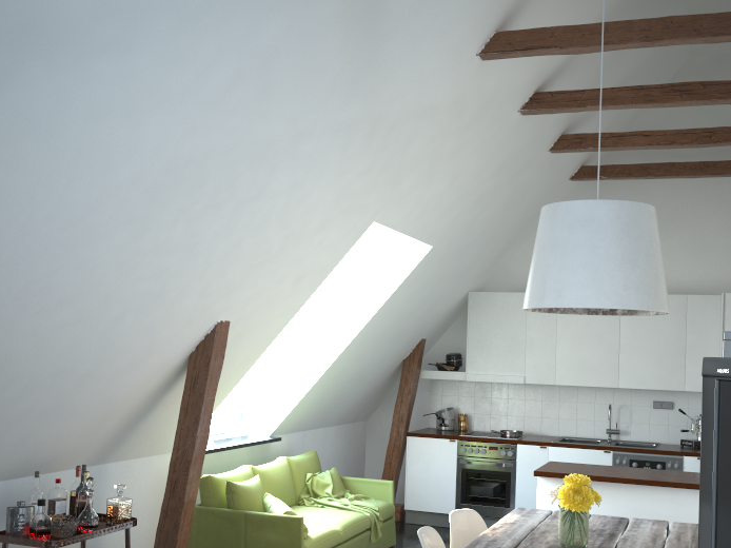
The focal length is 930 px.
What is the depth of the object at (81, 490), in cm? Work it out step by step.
Endpoints: (82, 464), (81, 513)
True size ~ 26.7 cm
Size in pixels = sqrt((82 - 81)**2 + (513 - 464)**2) = 49 px
Depth = focal length * true size / size in pixels = 930 * 26.7 / 49 = 506.8 cm
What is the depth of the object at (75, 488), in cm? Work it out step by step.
Endpoints: (78, 465), (71, 515)
True size ~ 28.5 cm
Size in pixels = sqrt((78 - 71)**2 + (515 - 465)**2) = 50 px
Depth = focal length * true size / size in pixels = 930 * 28.5 / 50 = 530.1 cm
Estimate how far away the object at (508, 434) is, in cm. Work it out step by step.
Endpoints: (490, 432), (523, 434)
True size ~ 33.5 cm
Size in pixels = sqrt((523 - 490)**2 + (434 - 432)**2) = 33 px
Depth = focal length * true size / size in pixels = 930 * 33.5 / 33 = 944.1 cm
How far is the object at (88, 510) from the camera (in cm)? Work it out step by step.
Endpoints: (87, 473), (94, 529)
True size ~ 29.6 cm
Size in pixels = sqrt((94 - 87)**2 + (529 - 473)**2) = 56 px
Depth = focal length * true size / size in pixels = 930 * 29.6 / 56 = 491.6 cm
